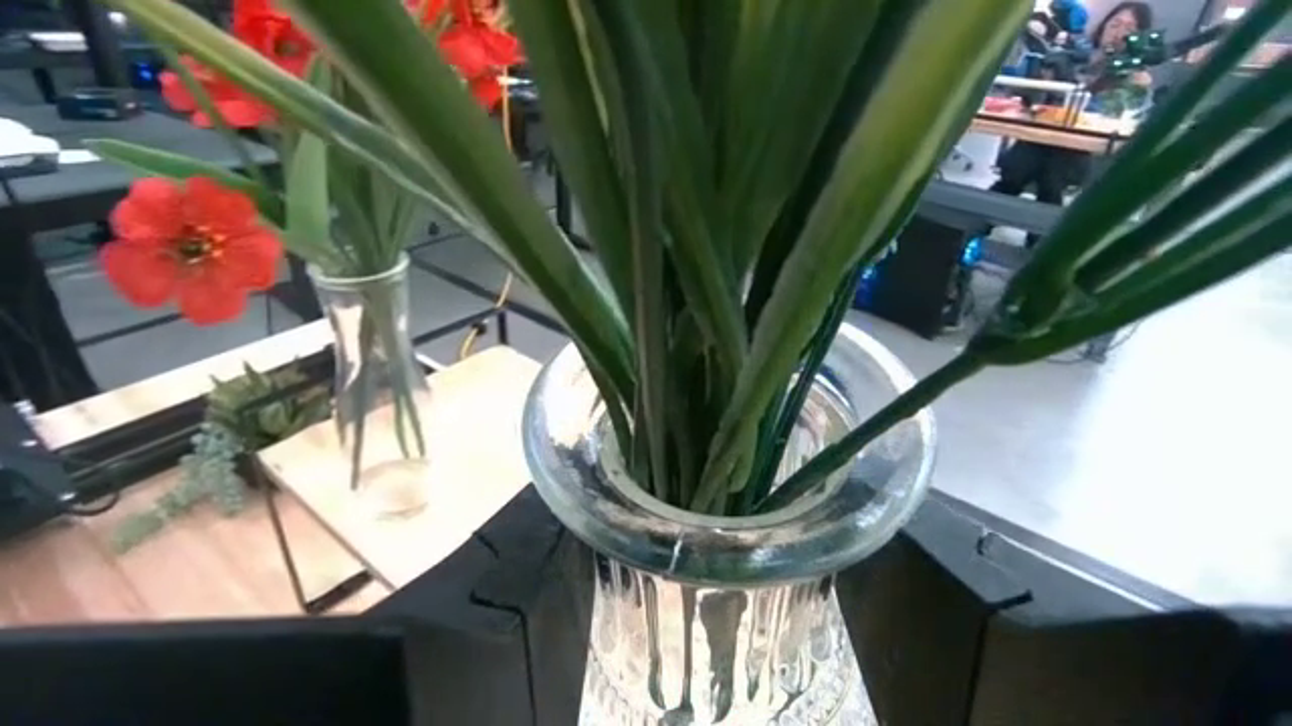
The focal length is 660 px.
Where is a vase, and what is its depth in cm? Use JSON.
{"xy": [384, 392], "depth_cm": 35.4}
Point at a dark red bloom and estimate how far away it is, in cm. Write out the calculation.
Location: (194, 253)
Edge pixels: (176, 298), (213, 182)
Size in pixels = sqrt((213 - 176)^2 + (298 - 182)^2) = 122 px
Physical size ≈ 3.2 cm
Distance = focal length * physical size / size in pixels = 660 * 3.2 / 122 = 17.3 cm
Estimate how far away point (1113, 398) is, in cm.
242.2
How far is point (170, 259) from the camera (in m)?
0.17
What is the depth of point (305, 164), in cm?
23.8
